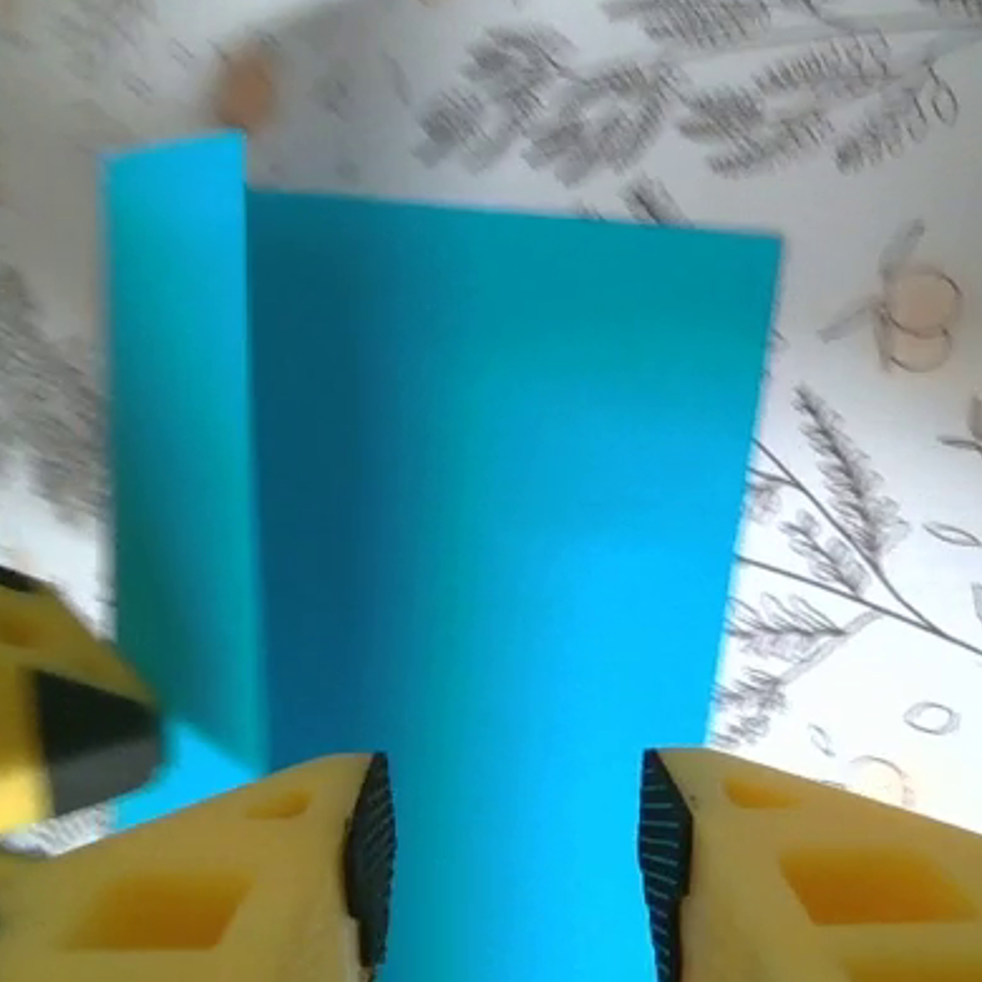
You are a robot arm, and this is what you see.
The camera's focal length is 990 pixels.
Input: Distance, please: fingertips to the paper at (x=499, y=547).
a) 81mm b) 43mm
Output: a) 81mm
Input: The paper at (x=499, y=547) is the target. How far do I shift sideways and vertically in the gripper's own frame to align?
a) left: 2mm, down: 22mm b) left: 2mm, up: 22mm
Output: a) left: 2mm, down: 22mm
